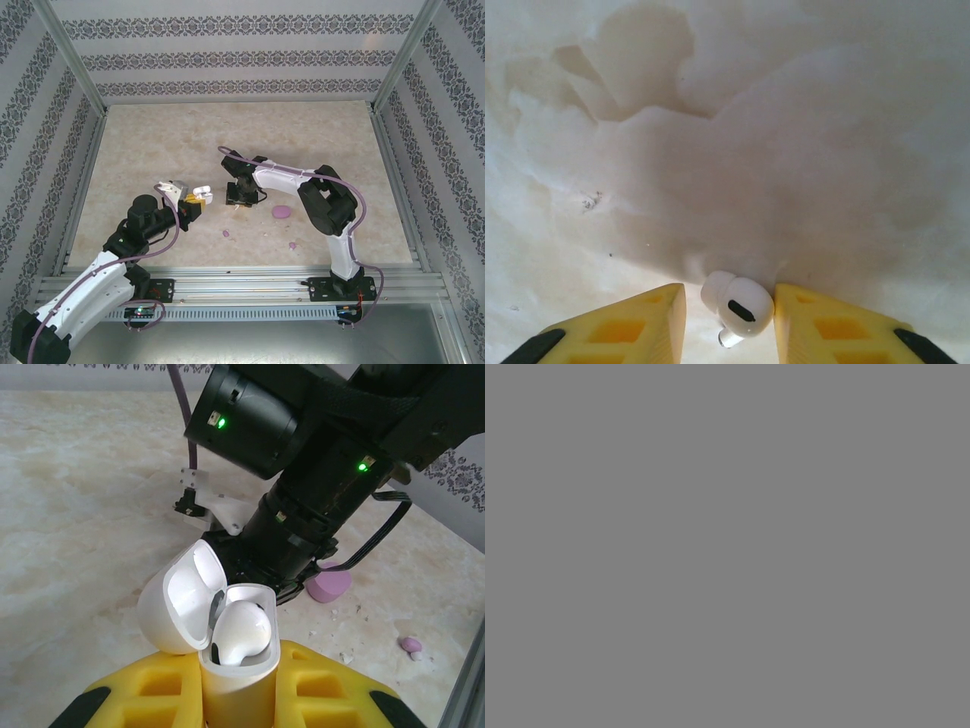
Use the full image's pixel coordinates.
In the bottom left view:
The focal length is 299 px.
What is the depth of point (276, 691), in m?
0.064
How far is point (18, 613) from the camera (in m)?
0.246
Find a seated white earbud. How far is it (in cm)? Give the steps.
Pixel: (242, 629)
Endpoints: (224, 609), (253, 655)
Size in the image = sqrt((253 - 224)^2 + (655 - 609)^2) = 54 px
Real size: about 1.4 cm
Distance = focal length * real size / size in the image = 299 * 1.4 / 54 = 7.8 cm
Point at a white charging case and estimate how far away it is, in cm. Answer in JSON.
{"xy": [227, 690], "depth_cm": 7.0}
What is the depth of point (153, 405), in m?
0.576
